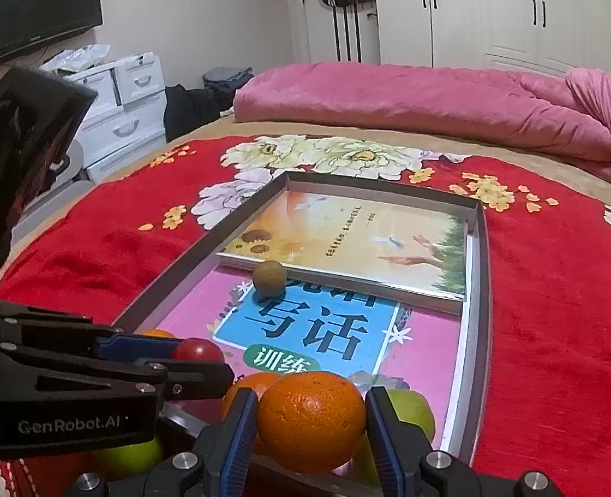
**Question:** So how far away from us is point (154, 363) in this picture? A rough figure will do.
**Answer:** Estimated at 121 mm.

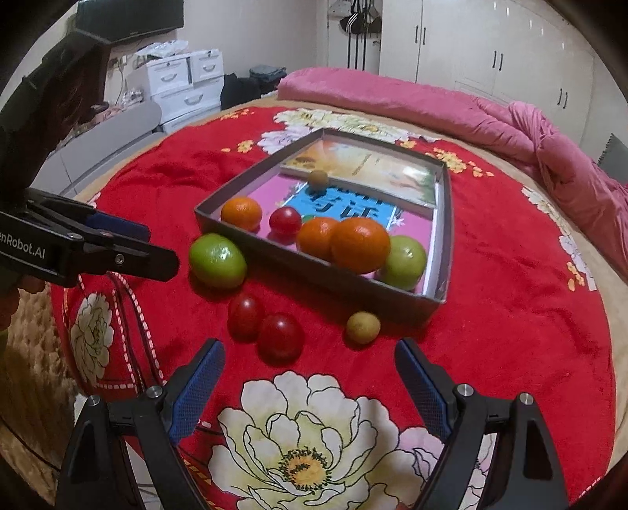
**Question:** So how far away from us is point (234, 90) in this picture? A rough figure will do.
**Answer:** Estimated at 1215 mm.

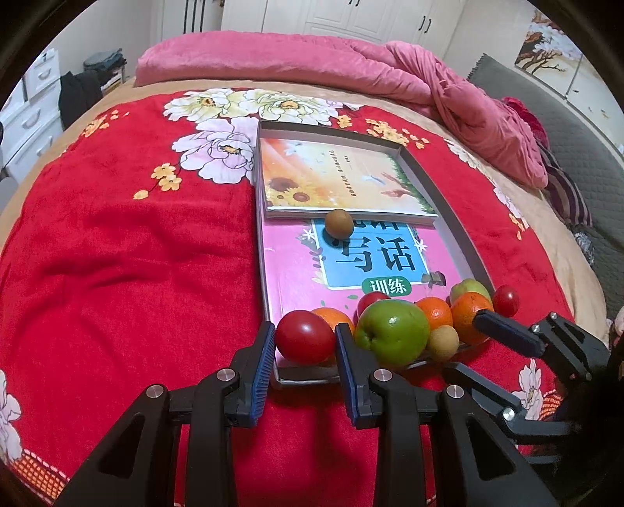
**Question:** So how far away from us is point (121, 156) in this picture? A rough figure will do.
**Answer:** Estimated at 212 mm.

